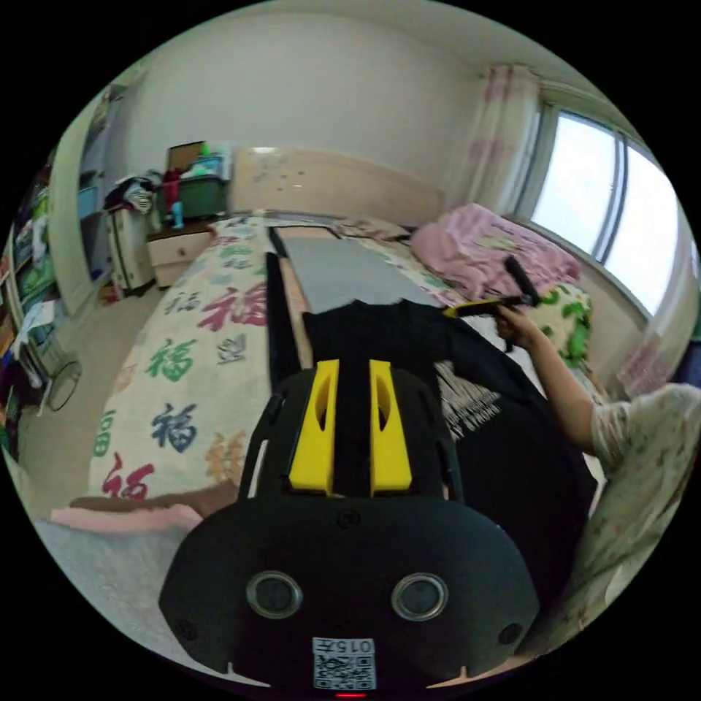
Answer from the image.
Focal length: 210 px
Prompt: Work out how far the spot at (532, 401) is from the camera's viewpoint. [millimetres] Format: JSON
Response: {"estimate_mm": 483}

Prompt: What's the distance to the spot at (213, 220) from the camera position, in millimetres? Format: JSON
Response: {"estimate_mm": 1310}

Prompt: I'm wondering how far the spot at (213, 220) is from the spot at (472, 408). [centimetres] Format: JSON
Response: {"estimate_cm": 220.4}

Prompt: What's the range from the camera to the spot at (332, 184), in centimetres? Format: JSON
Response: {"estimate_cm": 168.3}

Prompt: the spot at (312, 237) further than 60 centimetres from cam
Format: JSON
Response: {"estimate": true}

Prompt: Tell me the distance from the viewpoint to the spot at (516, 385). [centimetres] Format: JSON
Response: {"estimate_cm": 52.3}

